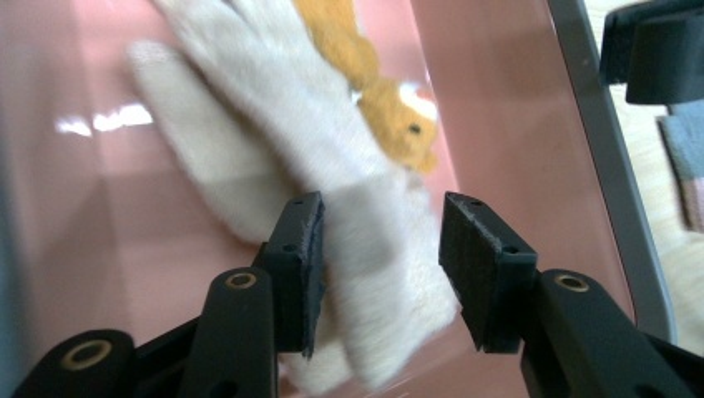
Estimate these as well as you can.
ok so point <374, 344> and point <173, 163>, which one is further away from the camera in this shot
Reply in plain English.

When point <374, 344> and point <173, 163> are compared by camera distance, the farther is point <173, 163>.

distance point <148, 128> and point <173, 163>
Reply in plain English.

Measured in 3D, the distance from point <148, 128> to point <173, 163> is 0.7 in.

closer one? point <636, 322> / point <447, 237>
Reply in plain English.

Of point <636, 322> and point <447, 237>, the shallower in depth is point <447, 237>.

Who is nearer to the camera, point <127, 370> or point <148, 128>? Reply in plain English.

Comparing point <127, 370> with point <148, 128>, the nearer to the camera is point <127, 370>.

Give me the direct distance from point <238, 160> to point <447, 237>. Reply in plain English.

Measured in 3D, the distance from point <238, 160> to point <447, 237> is 3.4 in.

